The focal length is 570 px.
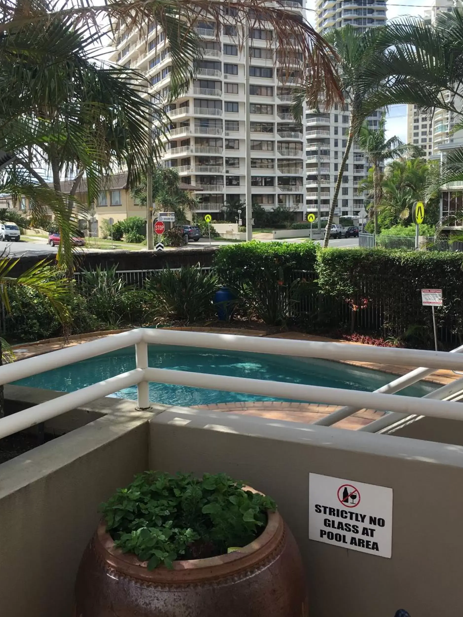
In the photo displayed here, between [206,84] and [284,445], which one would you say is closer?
[284,445]

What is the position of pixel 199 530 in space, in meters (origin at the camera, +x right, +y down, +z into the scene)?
(-0.11, 0.78, 2.04)

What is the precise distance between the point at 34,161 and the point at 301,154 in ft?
226

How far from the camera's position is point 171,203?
49.0m

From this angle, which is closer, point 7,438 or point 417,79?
point 7,438

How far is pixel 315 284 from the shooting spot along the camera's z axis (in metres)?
11.6

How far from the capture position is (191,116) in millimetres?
63421

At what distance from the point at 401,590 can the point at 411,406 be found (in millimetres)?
715

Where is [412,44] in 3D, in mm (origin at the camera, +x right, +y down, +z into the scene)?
(2686, -3923, 8253)

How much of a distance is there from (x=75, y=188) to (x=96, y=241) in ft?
136

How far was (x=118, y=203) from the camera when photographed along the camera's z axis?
195 ft

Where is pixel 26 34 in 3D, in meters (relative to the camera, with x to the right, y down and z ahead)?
(-1.51, -2.01, 4.10)

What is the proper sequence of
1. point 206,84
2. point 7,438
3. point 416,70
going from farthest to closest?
point 206,84, point 416,70, point 7,438

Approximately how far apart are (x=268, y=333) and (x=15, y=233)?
3607 cm

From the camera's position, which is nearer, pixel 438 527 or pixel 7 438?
pixel 438 527

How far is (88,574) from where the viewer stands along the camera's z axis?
1.93 m

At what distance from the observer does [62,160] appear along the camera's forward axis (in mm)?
4848

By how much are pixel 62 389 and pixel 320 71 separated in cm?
716

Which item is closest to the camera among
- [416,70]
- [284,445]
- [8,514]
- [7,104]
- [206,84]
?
[8,514]

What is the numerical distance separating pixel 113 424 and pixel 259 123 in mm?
68740

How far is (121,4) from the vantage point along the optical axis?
3.41 meters

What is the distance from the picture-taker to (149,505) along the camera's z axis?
209 cm

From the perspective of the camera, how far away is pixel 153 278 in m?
13.0
